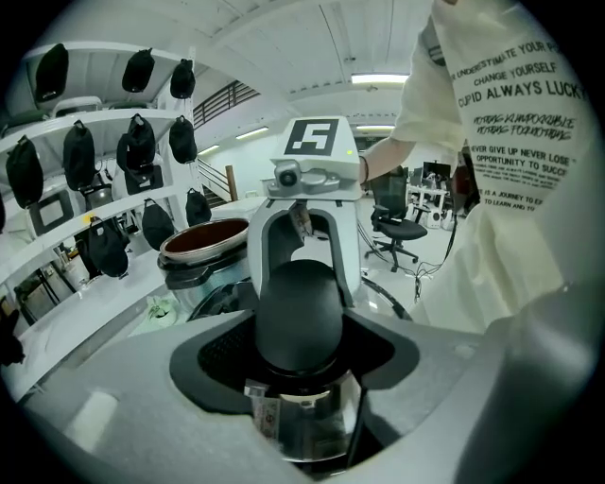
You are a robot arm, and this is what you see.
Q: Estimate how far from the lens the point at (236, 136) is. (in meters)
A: about 3.883 m
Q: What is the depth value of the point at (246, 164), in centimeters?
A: about 434.3 cm
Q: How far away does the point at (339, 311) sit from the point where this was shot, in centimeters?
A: about 9.5 cm
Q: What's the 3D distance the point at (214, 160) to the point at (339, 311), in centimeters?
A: about 615.6 cm
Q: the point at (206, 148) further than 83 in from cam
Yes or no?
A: yes
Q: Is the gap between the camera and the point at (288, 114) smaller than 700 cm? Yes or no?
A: yes
